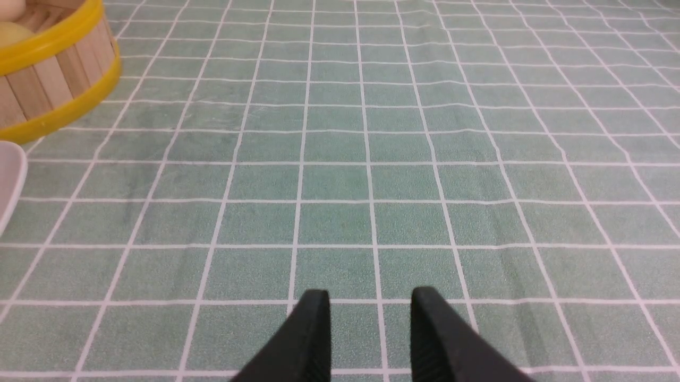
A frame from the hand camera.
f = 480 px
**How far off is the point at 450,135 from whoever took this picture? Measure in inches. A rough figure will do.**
around 15 in

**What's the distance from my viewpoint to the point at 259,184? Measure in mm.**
around 329 mm

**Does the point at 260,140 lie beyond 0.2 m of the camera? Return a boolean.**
true

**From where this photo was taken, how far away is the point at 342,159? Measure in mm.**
around 352 mm

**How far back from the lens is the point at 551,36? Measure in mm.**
around 520 mm

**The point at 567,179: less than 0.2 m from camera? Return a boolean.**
false

